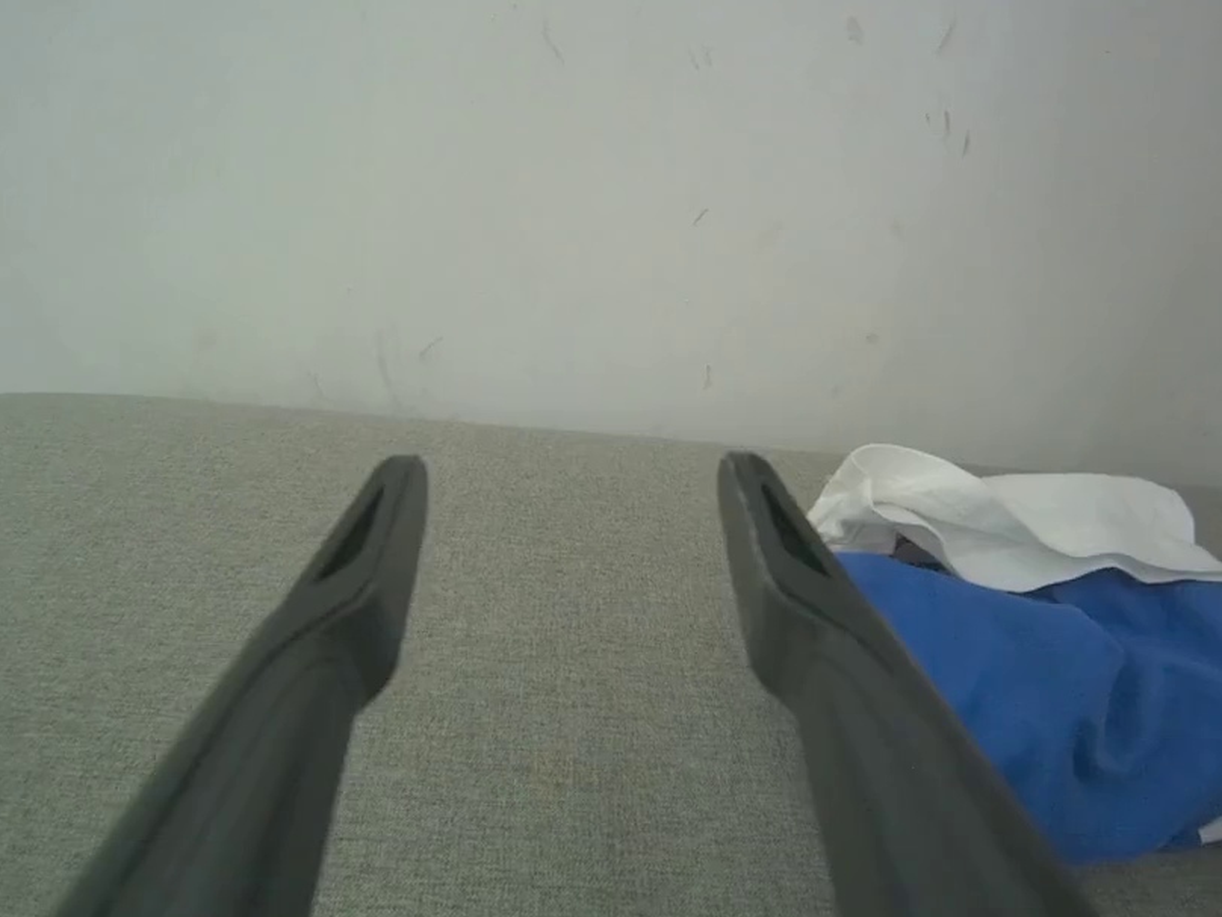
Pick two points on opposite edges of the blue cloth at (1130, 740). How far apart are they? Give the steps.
Physical size ≈ 7.8 cm
Edges: (1122, 857), (1141, 585)
Apparent size = √((1141 - 1122)² + (857 - 585)²) = 273 px
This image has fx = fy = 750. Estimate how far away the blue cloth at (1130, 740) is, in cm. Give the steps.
Depth = focal length × physical size / apparent size = 750 × 7.8 / 273 = 21.4 cm
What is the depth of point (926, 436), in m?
0.619
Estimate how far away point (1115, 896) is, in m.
0.214
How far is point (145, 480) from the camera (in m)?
0.372
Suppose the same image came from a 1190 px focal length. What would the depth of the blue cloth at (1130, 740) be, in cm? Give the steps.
Depth = focal length × physical size / apparent size = 1190 × 7.8 / 273 = 34.0 cm
